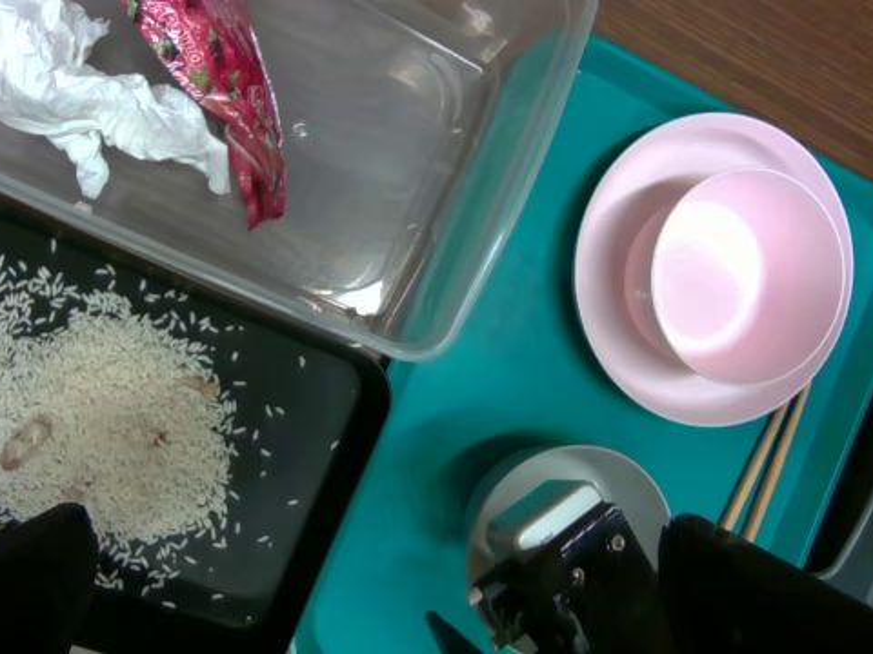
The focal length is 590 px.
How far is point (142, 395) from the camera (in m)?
0.316
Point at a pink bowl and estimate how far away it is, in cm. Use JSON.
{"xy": [735, 271], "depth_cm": 36.5}
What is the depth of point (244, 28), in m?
0.276
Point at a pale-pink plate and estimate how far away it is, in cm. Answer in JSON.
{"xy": [708, 144], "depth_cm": 35.1}
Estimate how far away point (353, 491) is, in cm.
33.4
